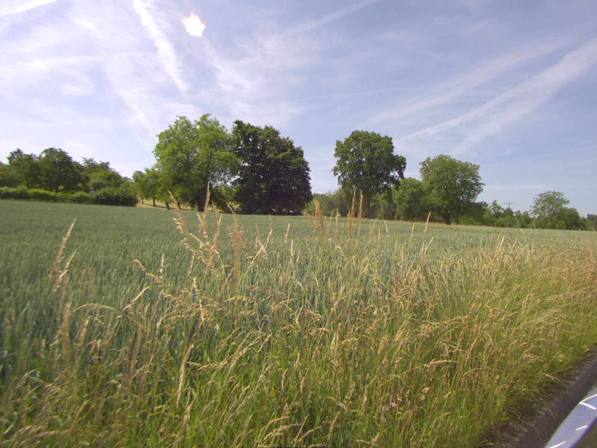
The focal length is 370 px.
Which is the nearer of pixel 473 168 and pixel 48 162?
pixel 48 162

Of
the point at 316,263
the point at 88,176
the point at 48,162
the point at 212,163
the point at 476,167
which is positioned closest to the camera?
the point at 316,263

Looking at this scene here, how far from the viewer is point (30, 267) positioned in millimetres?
3673

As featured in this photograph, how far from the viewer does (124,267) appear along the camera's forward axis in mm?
4293

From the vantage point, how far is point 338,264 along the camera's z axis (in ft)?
17.6

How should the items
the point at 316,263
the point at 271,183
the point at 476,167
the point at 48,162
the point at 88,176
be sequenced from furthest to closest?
1. the point at 476,167
2. the point at 88,176
3. the point at 48,162
4. the point at 271,183
5. the point at 316,263

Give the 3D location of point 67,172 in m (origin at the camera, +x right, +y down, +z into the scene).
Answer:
(-43.54, -9.35, 69.17)

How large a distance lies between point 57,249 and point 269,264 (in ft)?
8.40

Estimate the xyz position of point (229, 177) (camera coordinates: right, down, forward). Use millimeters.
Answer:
(-10839, -6998, 58147)

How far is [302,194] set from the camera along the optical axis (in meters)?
53.3

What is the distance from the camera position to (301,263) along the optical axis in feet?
15.6

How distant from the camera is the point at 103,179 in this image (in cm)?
6530

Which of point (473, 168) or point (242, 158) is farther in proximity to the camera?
point (473, 168)

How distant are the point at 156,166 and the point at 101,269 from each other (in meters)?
45.0

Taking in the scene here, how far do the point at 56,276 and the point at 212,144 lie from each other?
4724cm

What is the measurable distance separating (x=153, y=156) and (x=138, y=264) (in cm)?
4583

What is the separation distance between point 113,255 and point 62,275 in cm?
87

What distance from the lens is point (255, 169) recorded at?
5290 cm

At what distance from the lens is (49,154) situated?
63636 mm

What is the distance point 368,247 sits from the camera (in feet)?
23.8

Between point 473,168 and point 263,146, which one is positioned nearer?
point 263,146

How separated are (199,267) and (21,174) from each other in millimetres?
72428

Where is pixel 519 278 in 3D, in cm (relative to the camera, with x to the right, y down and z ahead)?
(293, 70, 497)
